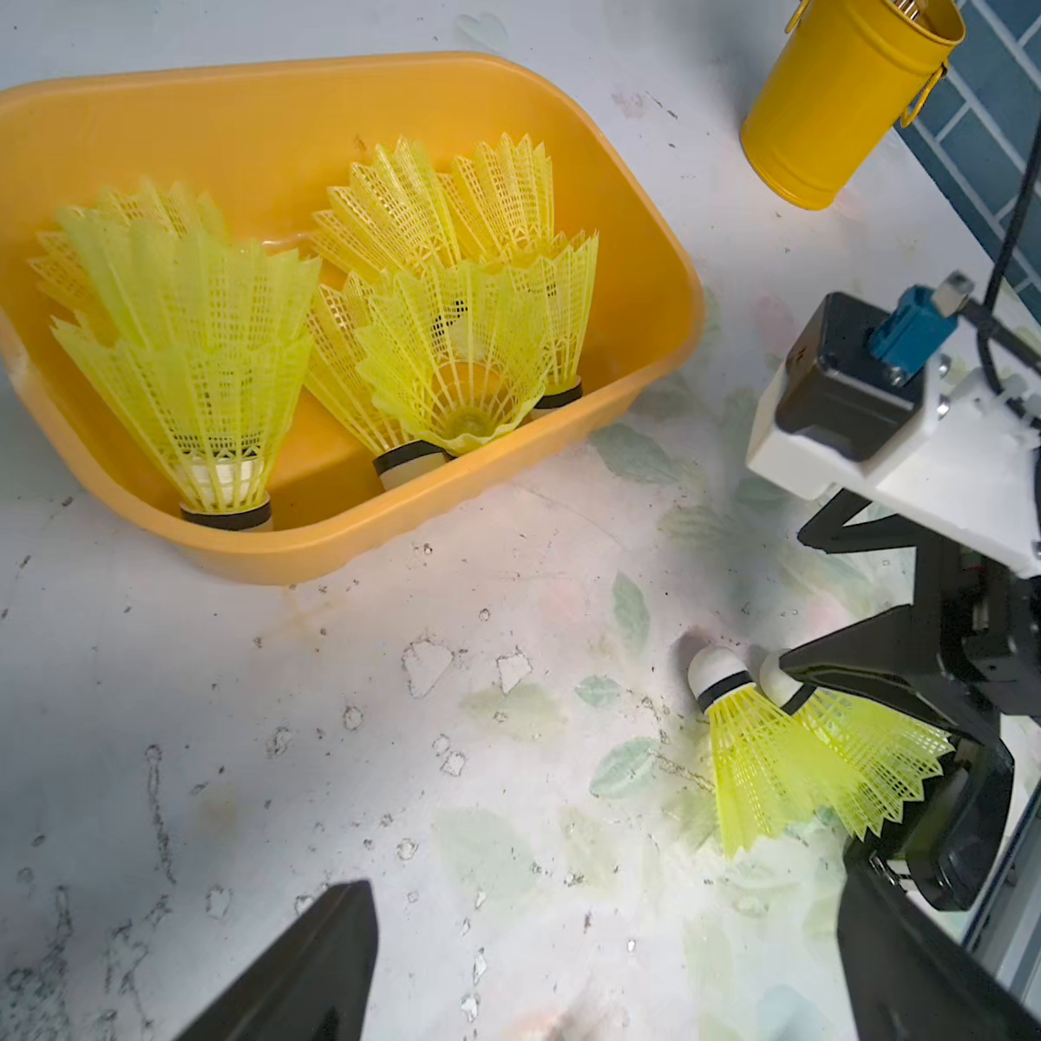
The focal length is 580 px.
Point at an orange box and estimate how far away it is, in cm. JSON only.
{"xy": [252, 132], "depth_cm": 22.5}
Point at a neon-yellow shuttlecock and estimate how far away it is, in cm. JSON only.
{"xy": [454, 366], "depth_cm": 22.6}
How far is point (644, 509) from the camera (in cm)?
29.5
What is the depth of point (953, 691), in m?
0.187
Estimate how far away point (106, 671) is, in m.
0.193
